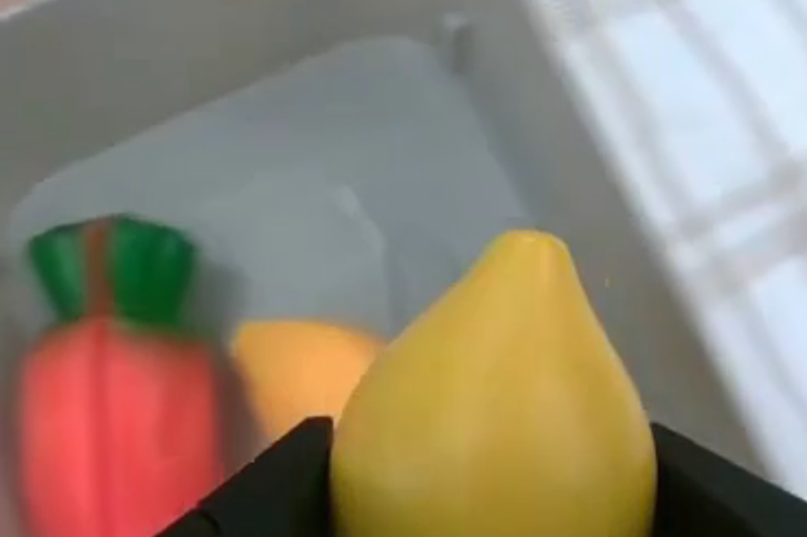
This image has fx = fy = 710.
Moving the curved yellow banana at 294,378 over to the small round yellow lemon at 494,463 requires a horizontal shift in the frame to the right.
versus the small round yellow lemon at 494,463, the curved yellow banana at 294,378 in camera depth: farther
